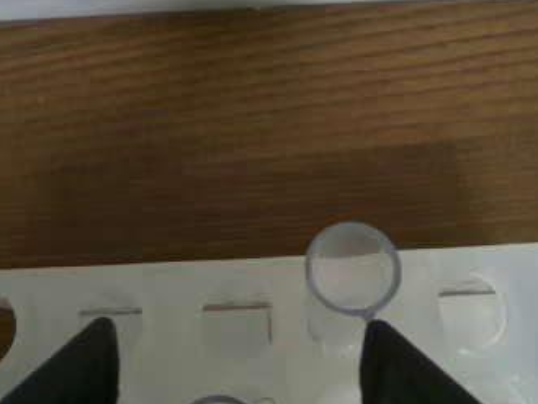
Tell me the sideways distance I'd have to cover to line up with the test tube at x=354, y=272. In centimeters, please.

Right: 2.8 cm

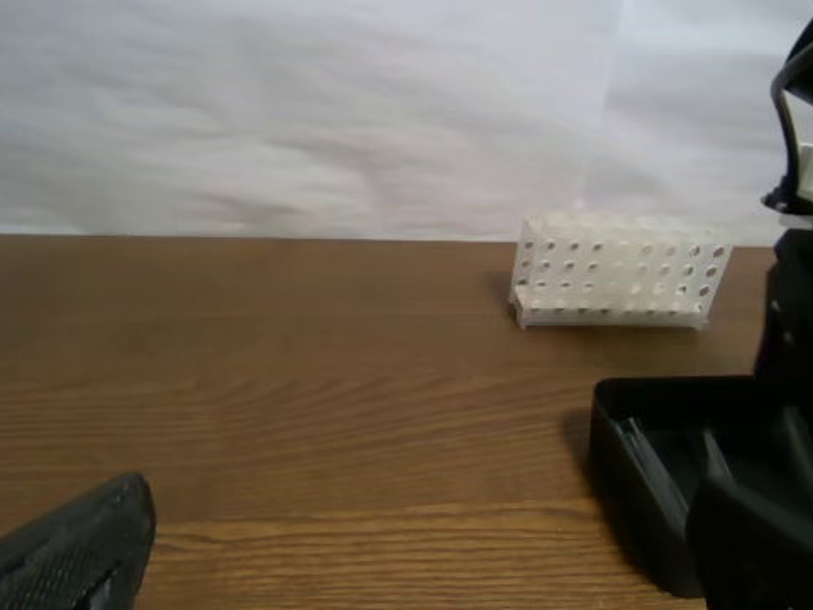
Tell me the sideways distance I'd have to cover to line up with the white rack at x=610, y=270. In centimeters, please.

Right: 15.6 cm

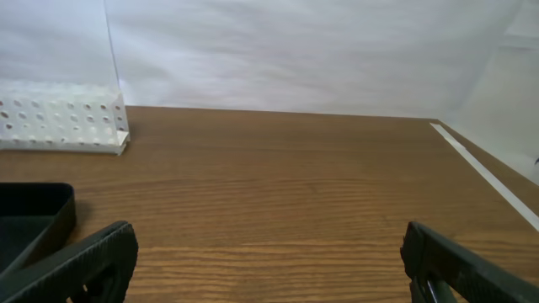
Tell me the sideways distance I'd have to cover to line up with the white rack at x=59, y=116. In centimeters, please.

Left: 32.3 cm

